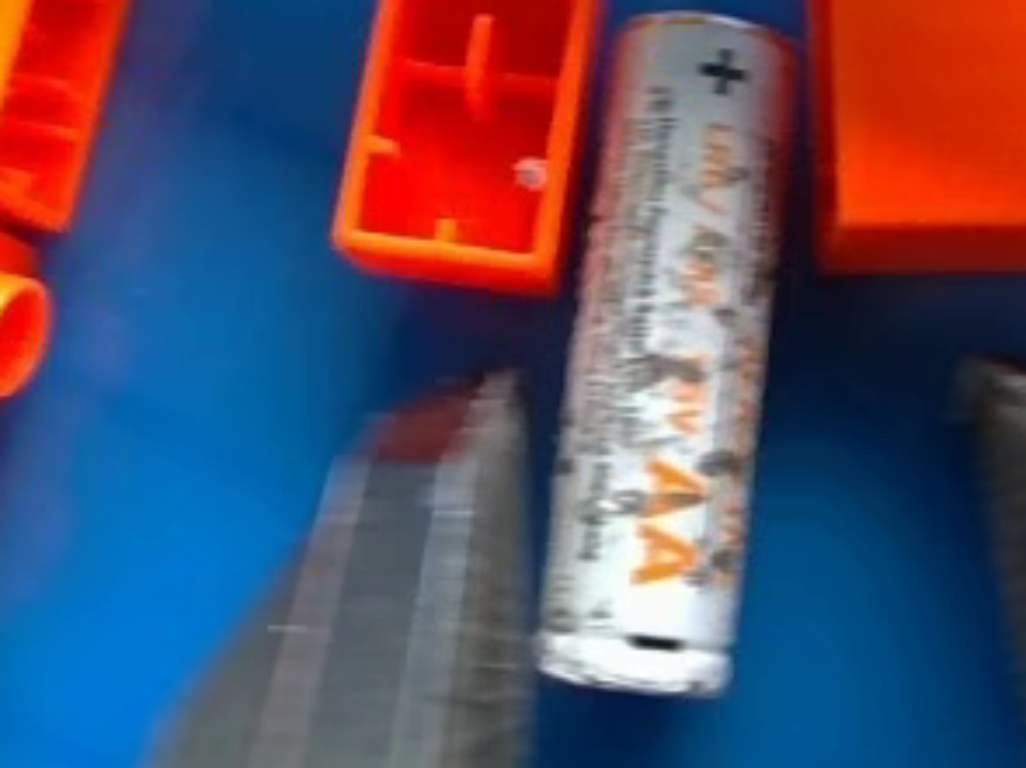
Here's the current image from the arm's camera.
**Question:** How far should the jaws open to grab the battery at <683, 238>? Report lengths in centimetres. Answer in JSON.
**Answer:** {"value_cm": 1.4}

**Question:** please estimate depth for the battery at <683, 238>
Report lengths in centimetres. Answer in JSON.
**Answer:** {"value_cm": 10.0}

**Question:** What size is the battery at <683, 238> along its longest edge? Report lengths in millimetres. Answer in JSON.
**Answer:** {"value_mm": 49}

